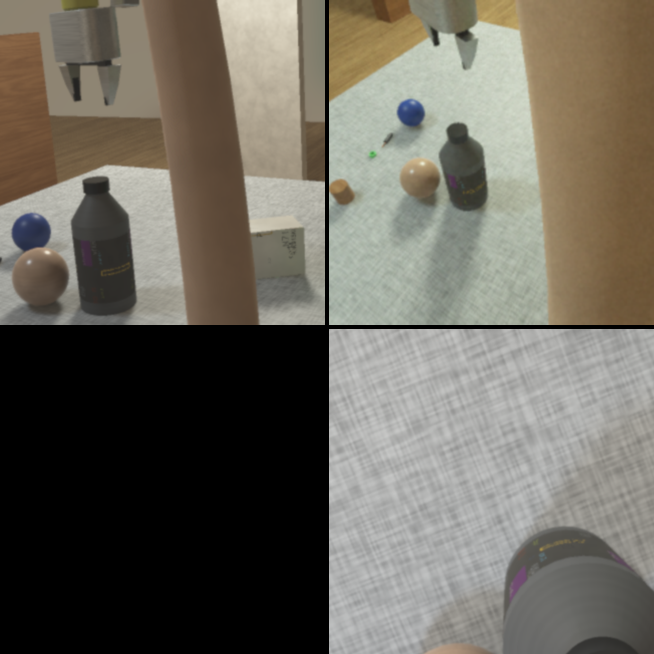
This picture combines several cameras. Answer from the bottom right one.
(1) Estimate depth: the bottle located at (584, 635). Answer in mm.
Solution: 203 mm
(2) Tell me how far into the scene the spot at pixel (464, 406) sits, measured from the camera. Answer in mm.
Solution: 328 mm
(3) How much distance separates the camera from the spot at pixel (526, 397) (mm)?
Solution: 326 mm
